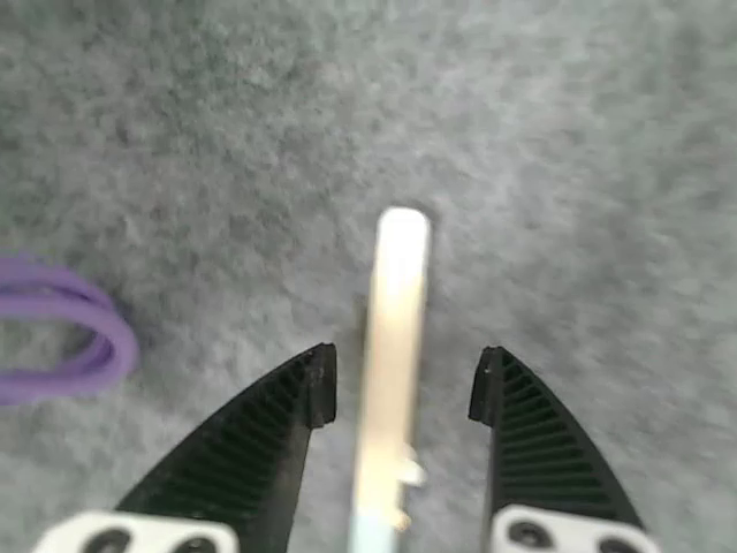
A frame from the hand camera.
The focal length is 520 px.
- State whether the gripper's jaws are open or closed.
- Open
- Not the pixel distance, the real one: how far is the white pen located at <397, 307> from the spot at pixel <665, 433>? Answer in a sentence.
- The real-world distance between the white pen located at <397, 307> and the spot at pixel <665, 433> is approximately 9.3cm.
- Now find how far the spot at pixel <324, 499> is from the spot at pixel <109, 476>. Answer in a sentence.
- In the real scene, the spot at pixel <109, 476> and the spot at pixel <324, 499> are separated by 5.6cm, point to point.
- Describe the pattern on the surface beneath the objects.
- Mottled grey speckling
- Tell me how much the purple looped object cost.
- I can't tell its price from the photo.
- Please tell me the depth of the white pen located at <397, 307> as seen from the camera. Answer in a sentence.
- Looking through the camera, the white pen located at <397, 307> is about 12.3cm away.
